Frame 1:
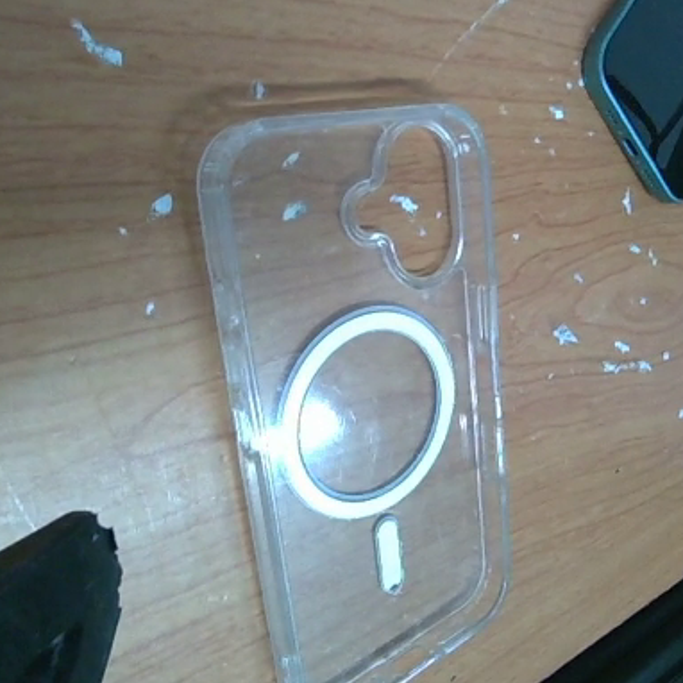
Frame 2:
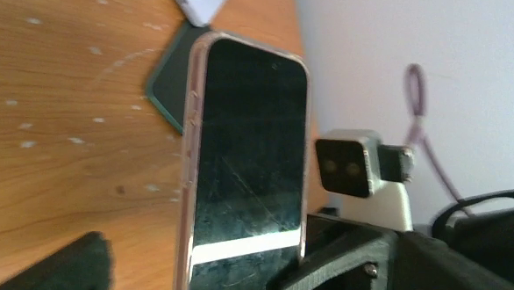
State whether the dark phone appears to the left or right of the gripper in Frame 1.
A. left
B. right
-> B
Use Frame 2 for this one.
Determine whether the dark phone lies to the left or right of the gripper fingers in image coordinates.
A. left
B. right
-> A
